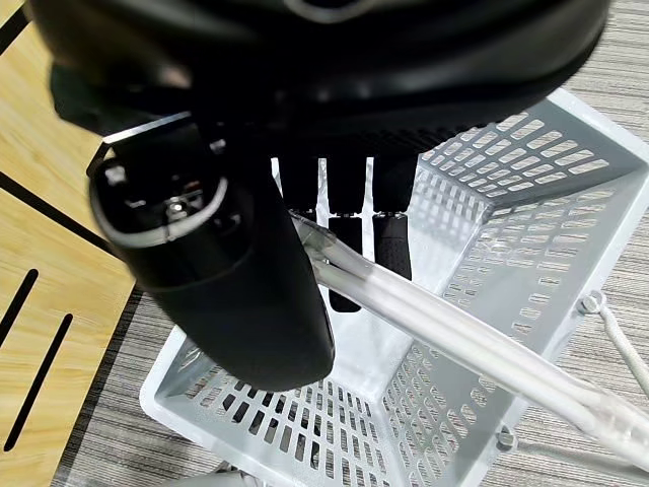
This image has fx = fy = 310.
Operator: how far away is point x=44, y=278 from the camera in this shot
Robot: Approximately 419mm.
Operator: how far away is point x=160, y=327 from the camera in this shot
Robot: Approximately 667mm.
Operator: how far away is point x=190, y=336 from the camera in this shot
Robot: Approximately 65mm.
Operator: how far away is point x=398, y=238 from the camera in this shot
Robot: Approximately 133mm.
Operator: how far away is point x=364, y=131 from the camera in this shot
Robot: Approximately 60mm.
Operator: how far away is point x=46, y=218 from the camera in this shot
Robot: Approximately 412mm.
